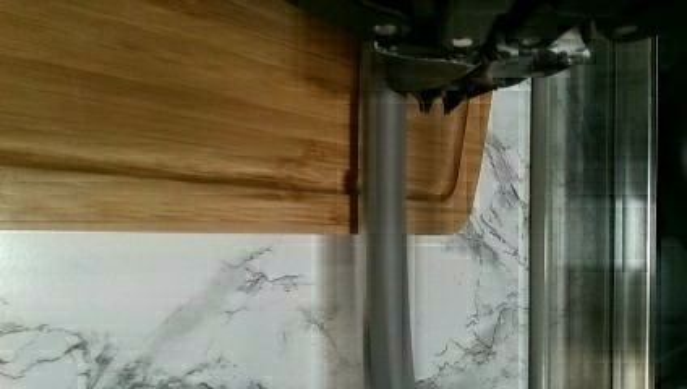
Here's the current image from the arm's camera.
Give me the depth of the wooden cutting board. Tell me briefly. It's roughly 0.141 meters from the lens.
